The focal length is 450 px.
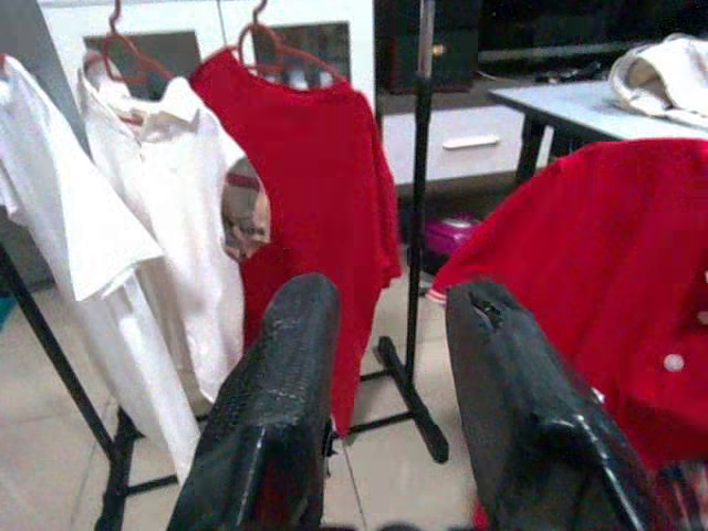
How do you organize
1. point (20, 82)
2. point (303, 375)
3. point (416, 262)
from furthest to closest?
point (416, 262) > point (20, 82) > point (303, 375)

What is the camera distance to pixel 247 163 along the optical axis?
0.647m

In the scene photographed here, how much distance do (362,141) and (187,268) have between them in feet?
1.124

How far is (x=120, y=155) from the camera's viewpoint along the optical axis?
65.3cm

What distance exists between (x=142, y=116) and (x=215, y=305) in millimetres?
318

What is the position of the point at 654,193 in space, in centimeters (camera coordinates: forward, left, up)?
(38.4, -25.5, 6.2)

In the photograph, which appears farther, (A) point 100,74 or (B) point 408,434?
(B) point 408,434

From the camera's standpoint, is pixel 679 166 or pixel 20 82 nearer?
pixel 679 166

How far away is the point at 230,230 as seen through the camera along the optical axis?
0.706m

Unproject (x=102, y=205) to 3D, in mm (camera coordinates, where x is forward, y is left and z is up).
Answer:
(613, 351, 82)

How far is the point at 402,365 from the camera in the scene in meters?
1.182

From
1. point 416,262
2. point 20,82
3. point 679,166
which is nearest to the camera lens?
point 679,166

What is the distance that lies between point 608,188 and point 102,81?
704 mm

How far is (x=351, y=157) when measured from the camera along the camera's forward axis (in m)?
0.681

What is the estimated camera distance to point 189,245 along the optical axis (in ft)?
2.307

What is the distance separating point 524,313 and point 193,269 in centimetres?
71.4

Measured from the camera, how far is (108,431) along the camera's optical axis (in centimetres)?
106.5

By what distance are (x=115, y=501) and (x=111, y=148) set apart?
28.10 inches

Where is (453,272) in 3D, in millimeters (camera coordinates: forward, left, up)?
(540, -114, -9)

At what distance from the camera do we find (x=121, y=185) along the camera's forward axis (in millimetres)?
673

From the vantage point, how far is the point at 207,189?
657 mm

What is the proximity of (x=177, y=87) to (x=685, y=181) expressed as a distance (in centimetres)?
58.5

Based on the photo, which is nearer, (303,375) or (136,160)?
(303,375)
